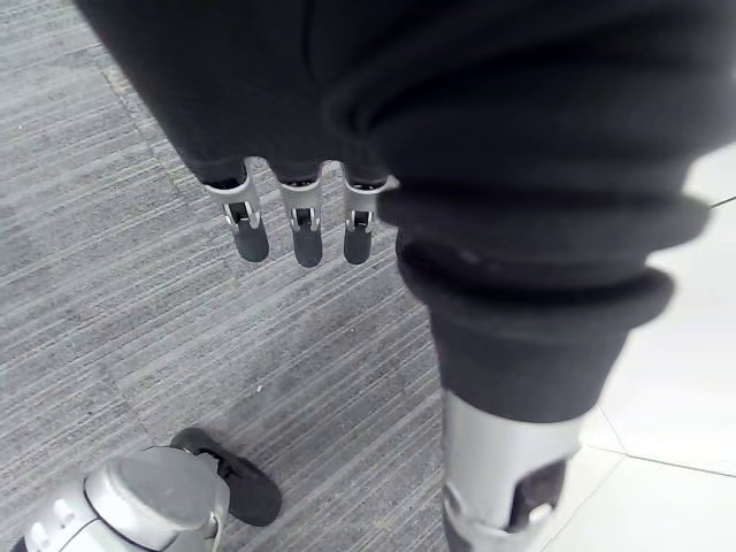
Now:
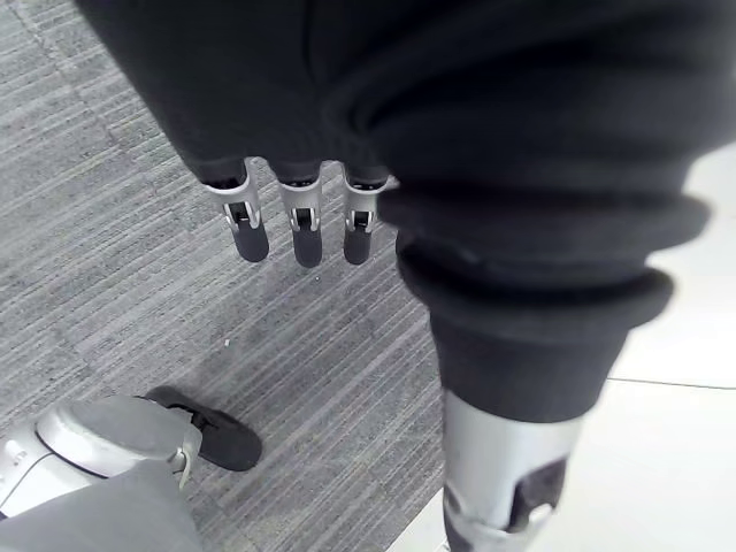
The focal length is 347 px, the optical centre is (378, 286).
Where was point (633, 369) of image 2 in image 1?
[681, 451]
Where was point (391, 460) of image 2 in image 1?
[415, 530]
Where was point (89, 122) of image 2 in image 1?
[159, 175]
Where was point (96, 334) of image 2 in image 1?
[138, 371]
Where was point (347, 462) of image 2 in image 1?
[368, 528]
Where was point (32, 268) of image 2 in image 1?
[89, 304]
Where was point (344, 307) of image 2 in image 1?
[376, 360]
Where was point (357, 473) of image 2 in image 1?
[377, 540]
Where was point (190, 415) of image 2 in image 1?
[216, 462]
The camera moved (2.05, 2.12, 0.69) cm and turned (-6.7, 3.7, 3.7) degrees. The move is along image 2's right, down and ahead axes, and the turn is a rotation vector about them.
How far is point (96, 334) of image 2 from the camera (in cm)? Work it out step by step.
In image 1: (138, 371)
Lens distortion: small
Without the rotation = (138, 371) rotated by (6.7, -3.7, -3.7) degrees = (115, 348)
Shift in x = 115 - 96 = 19 px
Pixels from centre = 115 - 378 = -263 px
Depth = (focal length · move right - pixels from centre · move ahead) / shift = (347 · 2.05 - (-263) · 0.69) / 19 = (711.35 - (-181.47)) / 19 = 892.82 / 19 = 47.0 cm
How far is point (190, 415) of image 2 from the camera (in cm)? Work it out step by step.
In image 1: (216, 462)
Lens distortion: small
Without the rotation = (216, 462) rotated by (6.7, -3.7, -3.7) degrees = (208, 428)
Shift in x = 208 - 190 = 18 px
Pixels from centre = 208 - 378 = -170 px
Depth = (focal length · move right - pixels from centre · move ahead) / shift = (347 · 2.05 - (-170) · 0.69) / 18 = (711.35 - (-117.3)) / 18 = 828.65 / 18 = 46.0 cm
